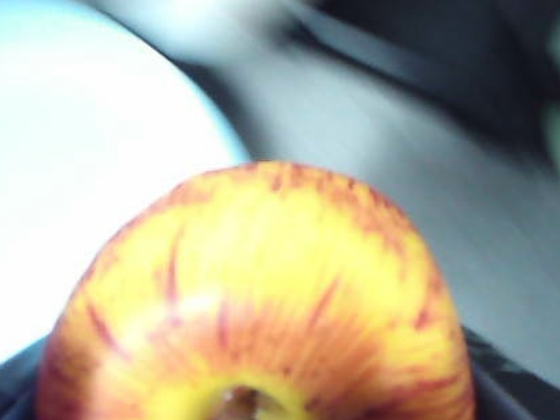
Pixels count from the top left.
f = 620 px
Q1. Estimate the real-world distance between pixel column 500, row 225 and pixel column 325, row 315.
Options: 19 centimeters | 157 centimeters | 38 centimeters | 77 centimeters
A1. 19 centimeters

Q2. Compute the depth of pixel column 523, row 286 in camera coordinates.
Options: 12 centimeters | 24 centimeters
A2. 24 centimeters

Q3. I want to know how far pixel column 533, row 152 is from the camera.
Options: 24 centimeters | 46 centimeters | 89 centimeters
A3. 24 centimeters

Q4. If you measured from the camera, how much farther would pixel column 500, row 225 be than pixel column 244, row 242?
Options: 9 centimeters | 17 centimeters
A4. 17 centimeters

